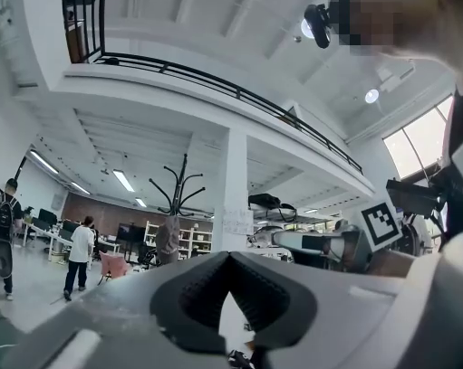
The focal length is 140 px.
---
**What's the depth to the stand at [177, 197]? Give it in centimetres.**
83 cm.

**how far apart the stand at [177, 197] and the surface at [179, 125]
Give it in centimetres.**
96 cm.

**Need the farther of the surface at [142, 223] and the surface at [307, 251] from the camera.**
The surface at [142, 223].

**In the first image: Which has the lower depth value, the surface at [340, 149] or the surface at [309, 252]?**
The surface at [309, 252].

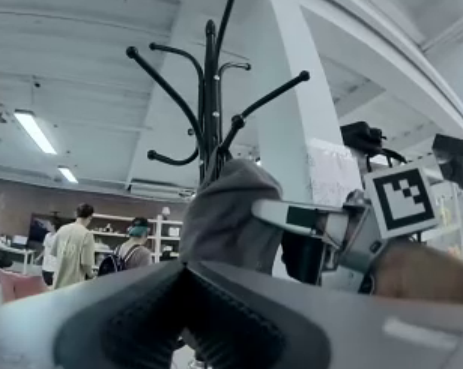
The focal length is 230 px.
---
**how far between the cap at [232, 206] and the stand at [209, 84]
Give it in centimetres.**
30 cm.

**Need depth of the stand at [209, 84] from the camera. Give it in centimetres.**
45 cm.

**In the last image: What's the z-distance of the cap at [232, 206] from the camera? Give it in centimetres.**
29 cm.

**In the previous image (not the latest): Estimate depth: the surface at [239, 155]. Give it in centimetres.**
134 cm.

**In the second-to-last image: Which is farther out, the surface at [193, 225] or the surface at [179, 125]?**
The surface at [193, 225].

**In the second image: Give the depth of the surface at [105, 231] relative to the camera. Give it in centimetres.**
424 cm.

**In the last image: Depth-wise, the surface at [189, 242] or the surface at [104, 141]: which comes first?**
The surface at [189, 242].

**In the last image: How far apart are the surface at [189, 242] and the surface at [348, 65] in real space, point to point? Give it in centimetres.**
175 cm.

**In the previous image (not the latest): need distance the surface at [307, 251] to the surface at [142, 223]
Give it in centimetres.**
579 cm.

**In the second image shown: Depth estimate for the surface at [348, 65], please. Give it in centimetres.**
148 cm.

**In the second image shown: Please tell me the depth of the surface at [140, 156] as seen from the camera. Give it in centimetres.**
327 cm.

